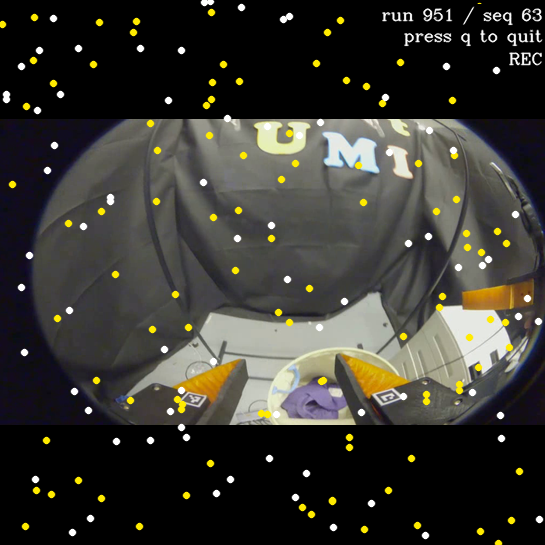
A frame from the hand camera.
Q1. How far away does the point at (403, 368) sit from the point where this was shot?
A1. 0.446 m

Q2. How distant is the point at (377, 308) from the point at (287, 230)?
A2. 0.925 m

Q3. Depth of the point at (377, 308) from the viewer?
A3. 1.103 m

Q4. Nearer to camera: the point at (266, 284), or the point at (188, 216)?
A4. the point at (188, 216)

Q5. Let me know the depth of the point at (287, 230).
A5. 0.917 m

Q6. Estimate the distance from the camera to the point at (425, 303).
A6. 0.792 m

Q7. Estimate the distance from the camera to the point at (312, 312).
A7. 1.067 m

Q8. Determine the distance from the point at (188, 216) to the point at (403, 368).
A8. 1.361 m

